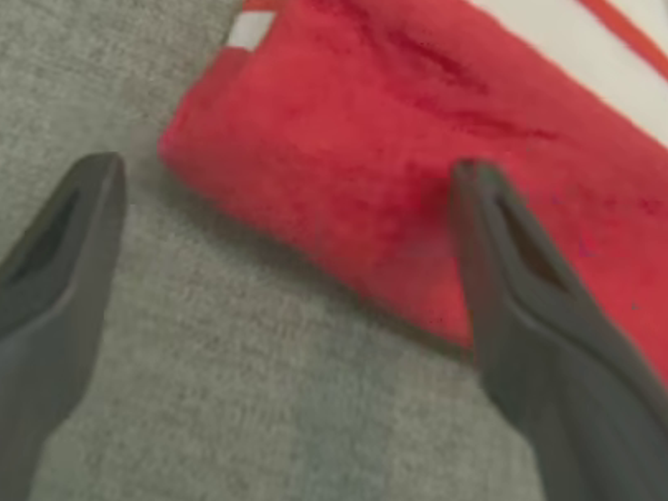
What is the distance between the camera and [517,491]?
12.3 cm

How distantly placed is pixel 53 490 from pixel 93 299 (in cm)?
2.5

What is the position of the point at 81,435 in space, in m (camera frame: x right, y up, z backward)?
(-0.030, -0.022, -0.096)

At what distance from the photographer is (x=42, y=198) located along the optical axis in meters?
0.10

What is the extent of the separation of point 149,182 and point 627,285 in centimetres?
7.5

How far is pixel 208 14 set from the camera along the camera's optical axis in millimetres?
121

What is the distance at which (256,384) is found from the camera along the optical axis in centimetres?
10.8

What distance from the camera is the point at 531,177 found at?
11.8 centimetres

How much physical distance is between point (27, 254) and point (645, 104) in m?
0.09

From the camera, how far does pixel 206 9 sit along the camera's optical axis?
0.12 m

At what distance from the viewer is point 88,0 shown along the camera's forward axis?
0.364 feet

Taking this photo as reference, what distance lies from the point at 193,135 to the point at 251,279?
0.02 meters

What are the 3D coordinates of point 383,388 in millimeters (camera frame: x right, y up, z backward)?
(7, -19, -117)

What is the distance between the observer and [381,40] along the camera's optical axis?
10.8 cm

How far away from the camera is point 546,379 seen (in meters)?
0.08

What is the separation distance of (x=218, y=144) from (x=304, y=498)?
0.05 metres

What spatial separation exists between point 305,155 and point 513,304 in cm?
3.4

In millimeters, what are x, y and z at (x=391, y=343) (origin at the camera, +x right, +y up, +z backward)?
(8, -13, -120)
